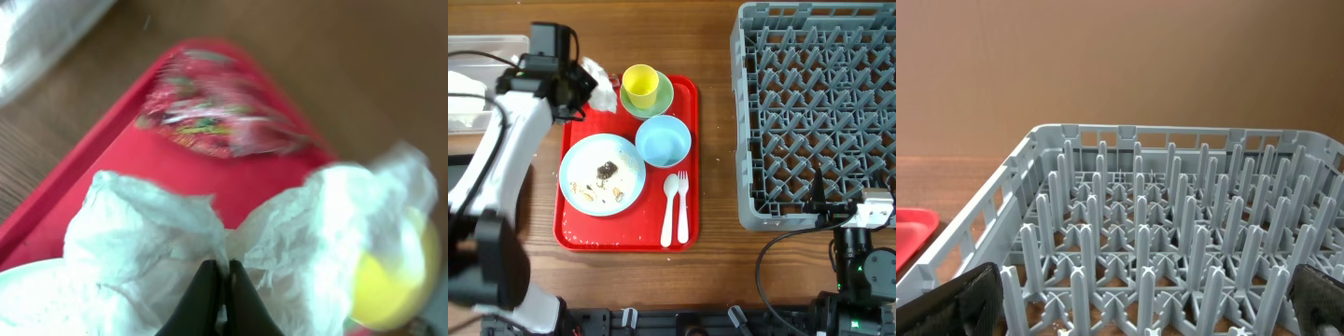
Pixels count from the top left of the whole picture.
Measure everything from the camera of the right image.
quick check: the grey rack at 1177,244 left or right of the tool tip
Right!

What's the distance to the grey rack at 1177,244 from the camera position? Report lengths in mm.
Roughly 396 millimeters.

